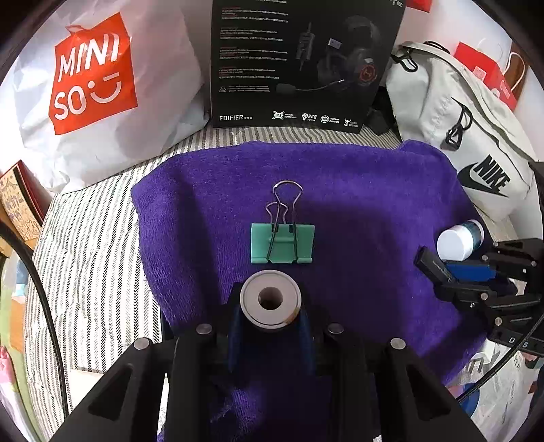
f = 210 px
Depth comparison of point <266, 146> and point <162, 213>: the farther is point <266, 146>.
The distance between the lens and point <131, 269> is 13 cm.
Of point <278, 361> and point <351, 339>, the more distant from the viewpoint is point <278, 361>.
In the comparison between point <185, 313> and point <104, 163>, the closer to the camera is point <185, 313>.
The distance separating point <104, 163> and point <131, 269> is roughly 11 cm.
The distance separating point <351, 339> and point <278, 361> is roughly 6 cm.
